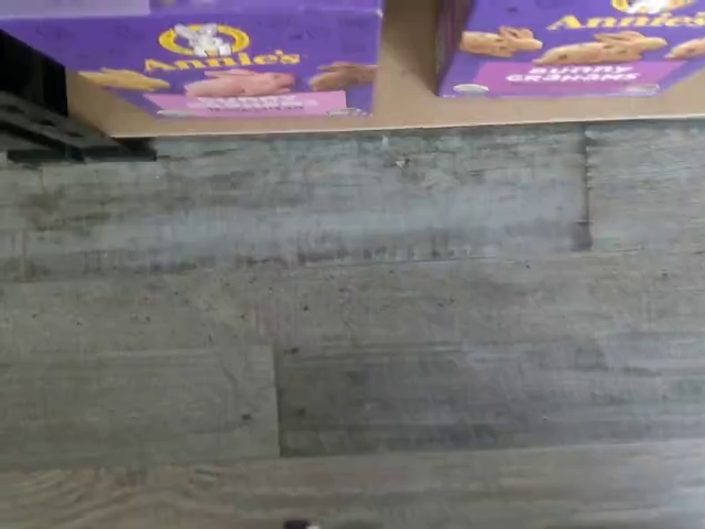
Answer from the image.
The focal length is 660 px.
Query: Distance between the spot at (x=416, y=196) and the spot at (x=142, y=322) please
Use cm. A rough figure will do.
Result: 23 centimeters
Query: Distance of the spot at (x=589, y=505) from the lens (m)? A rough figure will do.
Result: 0.50 meters
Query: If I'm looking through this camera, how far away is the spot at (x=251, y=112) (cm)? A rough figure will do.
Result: 39 centimeters
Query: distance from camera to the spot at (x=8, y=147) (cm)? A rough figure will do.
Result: 46 centimeters
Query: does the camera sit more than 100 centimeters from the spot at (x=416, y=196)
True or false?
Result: false
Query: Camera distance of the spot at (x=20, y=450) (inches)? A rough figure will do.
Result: 20 inches
